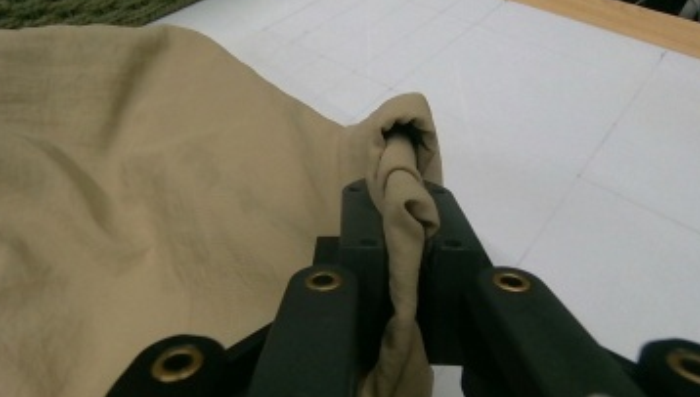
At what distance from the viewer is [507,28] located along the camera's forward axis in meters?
0.308

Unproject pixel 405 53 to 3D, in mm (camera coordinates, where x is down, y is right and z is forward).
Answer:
(-100, 39, 293)

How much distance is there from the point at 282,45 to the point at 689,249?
0.878 ft

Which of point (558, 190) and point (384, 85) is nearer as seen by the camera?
point (558, 190)

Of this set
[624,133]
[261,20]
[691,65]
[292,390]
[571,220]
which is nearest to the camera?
[292,390]

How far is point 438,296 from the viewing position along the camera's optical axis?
78 millimetres

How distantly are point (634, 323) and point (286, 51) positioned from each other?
0.258 metres

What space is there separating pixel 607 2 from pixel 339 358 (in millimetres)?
428

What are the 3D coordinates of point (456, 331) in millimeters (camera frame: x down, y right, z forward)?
(25, 20, 78)

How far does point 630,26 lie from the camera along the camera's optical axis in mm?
338

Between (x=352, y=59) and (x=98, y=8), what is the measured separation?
0.605 feet

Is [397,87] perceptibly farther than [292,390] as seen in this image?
Yes

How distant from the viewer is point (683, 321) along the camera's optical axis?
16.5cm

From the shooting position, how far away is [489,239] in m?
0.194

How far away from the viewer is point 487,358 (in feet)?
0.211

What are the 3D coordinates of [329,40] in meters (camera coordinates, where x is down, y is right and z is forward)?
(-0.114, -0.015, 0.307)

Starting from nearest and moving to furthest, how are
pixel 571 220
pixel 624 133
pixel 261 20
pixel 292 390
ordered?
pixel 292 390 → pixel 571 220 → pixel 624 133 → pixel 261 20

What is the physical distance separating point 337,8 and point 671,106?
23.9 cm

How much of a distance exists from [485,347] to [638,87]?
26.7cm

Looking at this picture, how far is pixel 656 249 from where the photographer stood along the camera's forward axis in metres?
0.187

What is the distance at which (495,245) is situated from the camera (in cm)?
19.2

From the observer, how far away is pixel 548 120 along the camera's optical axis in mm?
243
